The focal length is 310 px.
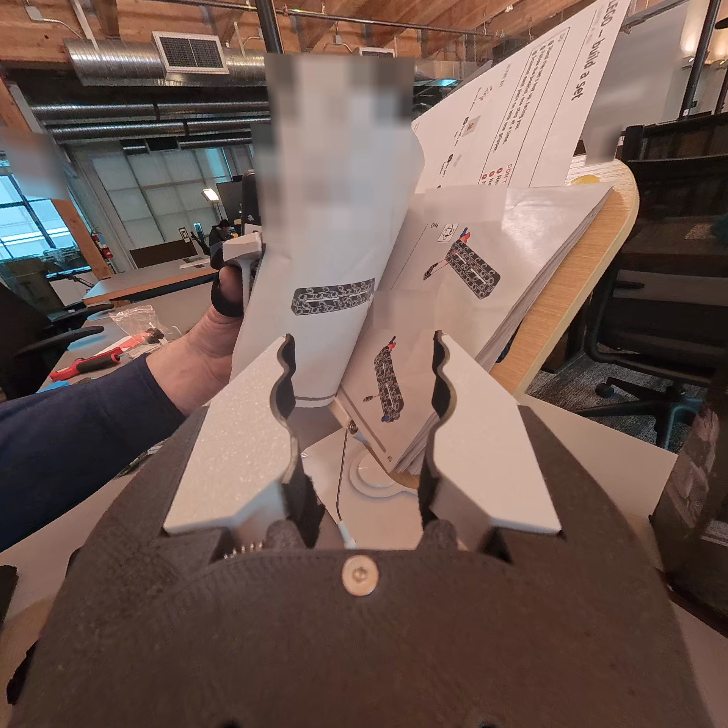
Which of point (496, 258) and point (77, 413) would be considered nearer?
point (496, 258)

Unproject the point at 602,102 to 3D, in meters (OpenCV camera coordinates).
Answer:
(3.801, -4.164, 4.872)

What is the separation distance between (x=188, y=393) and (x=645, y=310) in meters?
1.184

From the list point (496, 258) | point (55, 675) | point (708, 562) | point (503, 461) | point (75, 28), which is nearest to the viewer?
point (55, 675)

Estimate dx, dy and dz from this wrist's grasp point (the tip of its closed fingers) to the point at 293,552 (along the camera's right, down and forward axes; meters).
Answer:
(-0.013, 0.047, -0.100)

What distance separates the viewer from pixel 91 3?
3.299 metres

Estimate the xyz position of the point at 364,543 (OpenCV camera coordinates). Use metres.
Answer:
(0.001, 0.191, 0.324)

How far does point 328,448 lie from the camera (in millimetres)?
456

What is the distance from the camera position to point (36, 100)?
13.832ft

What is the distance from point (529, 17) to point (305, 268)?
774.2 cm

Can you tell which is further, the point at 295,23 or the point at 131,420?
the point at 295,23

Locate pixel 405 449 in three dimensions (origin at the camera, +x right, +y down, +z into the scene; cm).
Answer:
(2.5, 5.1, 18.3)

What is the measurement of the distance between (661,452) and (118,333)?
1488 mm

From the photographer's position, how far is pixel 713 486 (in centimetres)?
20.8

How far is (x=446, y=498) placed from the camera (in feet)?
0.230

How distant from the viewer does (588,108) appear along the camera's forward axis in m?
0.198

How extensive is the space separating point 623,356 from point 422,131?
1.039m

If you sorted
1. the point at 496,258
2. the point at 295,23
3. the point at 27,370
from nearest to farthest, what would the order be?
1. the point at 496,258
2. the point at 27,370
3. the point at 295,23

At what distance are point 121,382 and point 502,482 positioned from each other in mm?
353

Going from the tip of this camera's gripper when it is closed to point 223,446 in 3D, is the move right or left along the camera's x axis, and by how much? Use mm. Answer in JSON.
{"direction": "left", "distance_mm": 36}

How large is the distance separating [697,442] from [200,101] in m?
6.961

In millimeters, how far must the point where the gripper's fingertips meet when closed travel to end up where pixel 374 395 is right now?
78

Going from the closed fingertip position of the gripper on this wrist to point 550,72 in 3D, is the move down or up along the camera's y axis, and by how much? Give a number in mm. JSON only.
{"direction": "up", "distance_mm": 214}

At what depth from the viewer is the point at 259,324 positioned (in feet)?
0.641

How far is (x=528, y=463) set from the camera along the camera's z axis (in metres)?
0.073

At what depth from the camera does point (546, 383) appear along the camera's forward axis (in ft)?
5.225

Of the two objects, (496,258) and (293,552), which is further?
(496,258)
